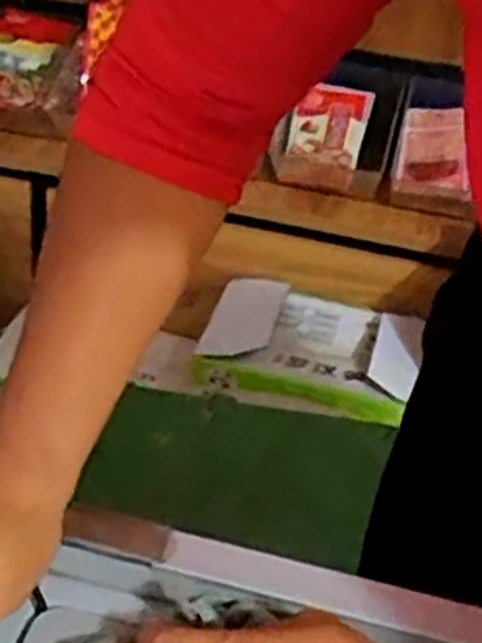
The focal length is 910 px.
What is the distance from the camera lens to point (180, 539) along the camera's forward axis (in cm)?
46.5

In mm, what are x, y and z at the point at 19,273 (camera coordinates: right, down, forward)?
(-412, -89, 1667)

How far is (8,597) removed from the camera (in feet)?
1.340

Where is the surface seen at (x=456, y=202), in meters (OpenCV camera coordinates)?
(0.341, -0.189, 1.451)

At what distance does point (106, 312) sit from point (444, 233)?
111.5 centimetres

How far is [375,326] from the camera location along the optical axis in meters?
1.489

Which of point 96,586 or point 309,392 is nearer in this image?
point 96,586

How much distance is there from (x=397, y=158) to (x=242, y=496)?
0.684 metres

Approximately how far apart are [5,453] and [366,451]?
2.285 ft

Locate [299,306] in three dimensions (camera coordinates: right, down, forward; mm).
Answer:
(98, -26, 1521)

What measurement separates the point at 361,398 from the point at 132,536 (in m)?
0.915

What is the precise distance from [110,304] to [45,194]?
1191 mm

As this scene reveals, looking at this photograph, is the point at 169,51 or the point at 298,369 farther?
the point at 298,369

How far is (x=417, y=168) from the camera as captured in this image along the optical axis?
1.456m

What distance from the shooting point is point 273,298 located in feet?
4.753

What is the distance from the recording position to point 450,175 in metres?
1.431

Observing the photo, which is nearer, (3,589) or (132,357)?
(3,589)

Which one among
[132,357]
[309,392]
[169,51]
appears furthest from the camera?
[309,392]

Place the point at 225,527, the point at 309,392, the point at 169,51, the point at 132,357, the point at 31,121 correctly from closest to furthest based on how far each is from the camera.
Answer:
1. the point at 169,51
2. the point at 132,357
3. the point at 225,527
4. the point at 309,392
5. the point at 31,121

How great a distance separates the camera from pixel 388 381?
1.391m

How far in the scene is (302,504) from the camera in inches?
40.81

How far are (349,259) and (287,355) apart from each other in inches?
7.28

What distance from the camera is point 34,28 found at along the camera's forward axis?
1.529 m
